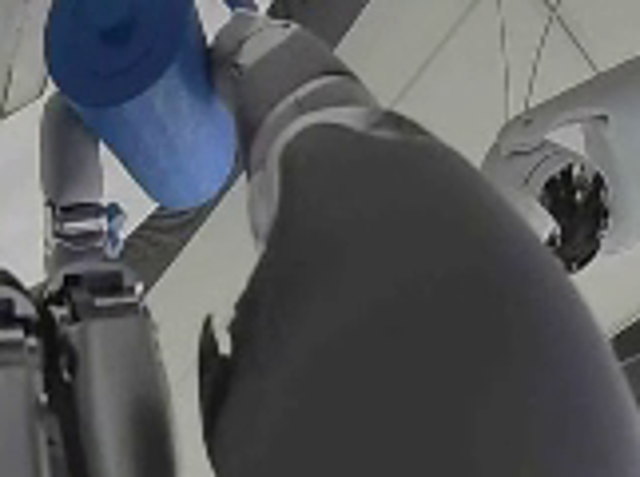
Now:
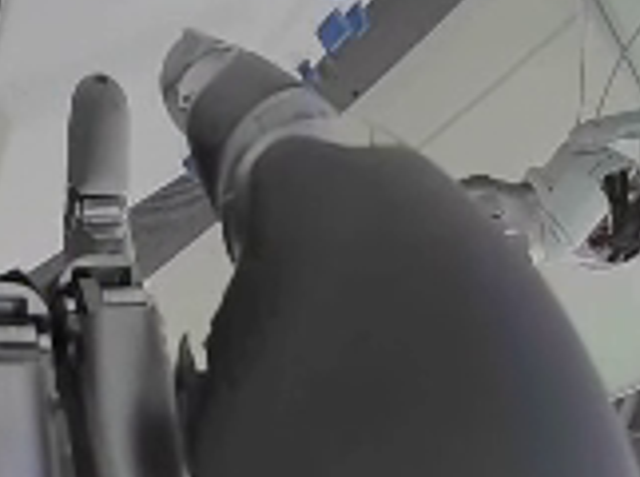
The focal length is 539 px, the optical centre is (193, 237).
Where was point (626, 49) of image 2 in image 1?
[554, 8]
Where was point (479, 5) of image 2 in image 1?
out of view
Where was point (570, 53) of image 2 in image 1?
[492, 20]
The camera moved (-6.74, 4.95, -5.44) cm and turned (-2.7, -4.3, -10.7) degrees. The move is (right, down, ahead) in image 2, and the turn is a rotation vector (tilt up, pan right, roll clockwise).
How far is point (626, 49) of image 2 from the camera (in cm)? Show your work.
Same point in image 1: (554, 8)
Lens distortion: too large to triangulate
Estimated depth ≈ 118.5 cm
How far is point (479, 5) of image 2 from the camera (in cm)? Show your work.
Same point in image 1: out of view, so can't triangulate
Estimated depth ≈ 143.2 cm
